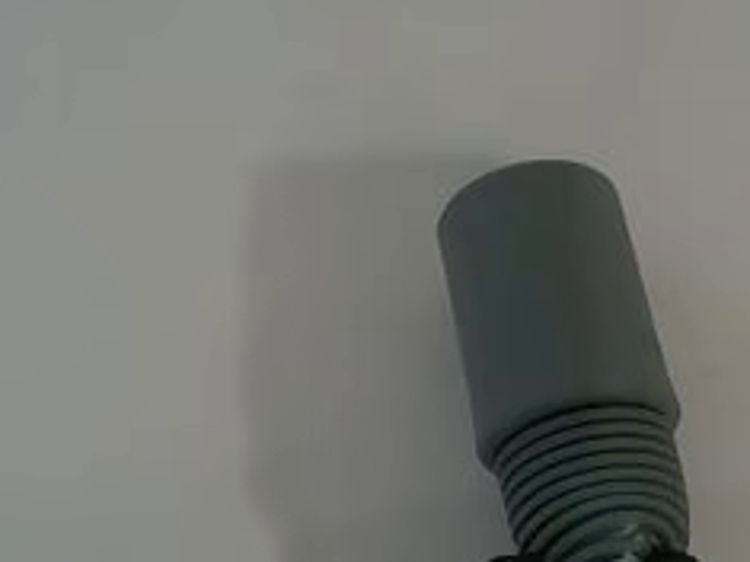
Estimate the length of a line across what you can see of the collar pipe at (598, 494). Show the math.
Real span ≈ 2.5 cm
Endpoints: (508, 514), (682, 477)
Span in pixels = √((682 - 508)² + (514 - 477)²) = 178 px
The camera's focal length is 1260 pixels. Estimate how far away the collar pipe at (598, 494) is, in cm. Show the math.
Depth = focal length · real span / span in pixels = 1260 · 2.5 / 178 = 17.7 cm
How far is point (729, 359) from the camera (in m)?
0.21
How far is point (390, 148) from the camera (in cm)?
22.1
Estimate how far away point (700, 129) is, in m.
0.22
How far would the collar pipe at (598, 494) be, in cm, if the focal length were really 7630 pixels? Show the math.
Depth = focal length · real span / span in pixels = 7630 · 2.5 / 178 = 107.2 cm
